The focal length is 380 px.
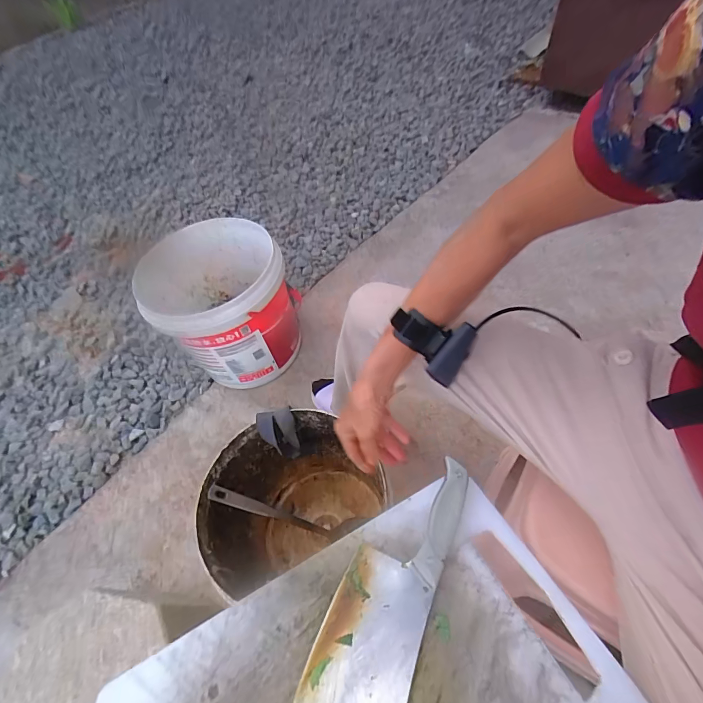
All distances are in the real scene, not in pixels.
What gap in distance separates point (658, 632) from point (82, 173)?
227.4cm

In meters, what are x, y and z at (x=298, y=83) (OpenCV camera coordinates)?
(-0.299, -1.502, 2.112)

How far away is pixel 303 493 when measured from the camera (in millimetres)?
814

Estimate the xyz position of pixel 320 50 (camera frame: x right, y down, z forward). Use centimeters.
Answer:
(-19.2, -185.4, 231.7)

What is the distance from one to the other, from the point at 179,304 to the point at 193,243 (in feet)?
0.57

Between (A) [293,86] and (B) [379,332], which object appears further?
(A) [293,86]

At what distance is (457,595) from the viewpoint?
357 mm

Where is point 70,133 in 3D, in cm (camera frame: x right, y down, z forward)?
(-143.6, -111.7, 192.6)

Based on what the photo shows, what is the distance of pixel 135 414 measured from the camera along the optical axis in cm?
98.9

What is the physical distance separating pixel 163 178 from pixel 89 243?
0.47 m

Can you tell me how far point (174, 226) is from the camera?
148.2 cm

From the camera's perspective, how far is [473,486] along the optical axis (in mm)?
412

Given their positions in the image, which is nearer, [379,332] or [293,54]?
[379,332]

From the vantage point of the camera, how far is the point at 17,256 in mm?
1415

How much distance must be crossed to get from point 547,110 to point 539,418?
176.9 cm

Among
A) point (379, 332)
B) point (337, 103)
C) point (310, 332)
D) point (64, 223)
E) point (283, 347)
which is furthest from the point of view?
point (337, 103)

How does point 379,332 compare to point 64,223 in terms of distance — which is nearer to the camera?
point 379,332

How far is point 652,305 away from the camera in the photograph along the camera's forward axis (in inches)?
39.28

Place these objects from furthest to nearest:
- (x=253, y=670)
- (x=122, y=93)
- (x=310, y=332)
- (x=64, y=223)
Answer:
(x=122, y=93) > (x=64, y=223) > (x=310, y=332) > (x=253, y=670)

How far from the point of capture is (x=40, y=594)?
0.77 metres

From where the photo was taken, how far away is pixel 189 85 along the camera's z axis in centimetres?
212.7

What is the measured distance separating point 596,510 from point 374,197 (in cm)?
131.7

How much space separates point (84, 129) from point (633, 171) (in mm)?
2506
